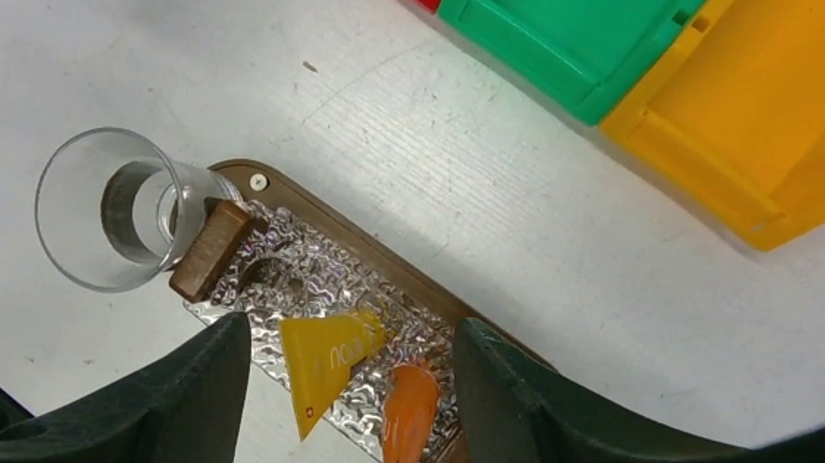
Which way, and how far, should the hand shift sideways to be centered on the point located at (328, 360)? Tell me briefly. 0.4 inches to the left, more or less.
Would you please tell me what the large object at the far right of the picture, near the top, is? It is a yellow-orange plastic bin.
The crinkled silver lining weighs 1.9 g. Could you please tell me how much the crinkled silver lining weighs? 1.9 g
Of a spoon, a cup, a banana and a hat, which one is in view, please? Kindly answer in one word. Cup
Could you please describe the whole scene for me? A pale, scuffed surface holds a brown-edged tray with a crinkled silver lining, on which lie a yellow tube-like item and a shiny orange item. A clear cup and a brown block are at the tray's upper-left end, and brightly coloured plastic bins are at the top right. Two dark gripper fingers reach in from the bottom.
